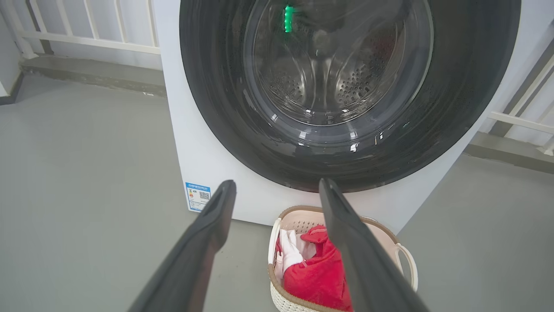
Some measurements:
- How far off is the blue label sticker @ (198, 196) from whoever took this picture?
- ~56.4 cm
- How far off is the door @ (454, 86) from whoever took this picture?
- ~34.1 cm
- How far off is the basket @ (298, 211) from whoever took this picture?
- ~52.8 cm
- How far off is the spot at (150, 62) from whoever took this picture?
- ~116.8 cm
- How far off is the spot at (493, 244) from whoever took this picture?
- ~78.0 cm
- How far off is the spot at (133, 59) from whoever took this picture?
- ~116.3 cm
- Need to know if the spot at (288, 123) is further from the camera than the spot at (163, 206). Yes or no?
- No
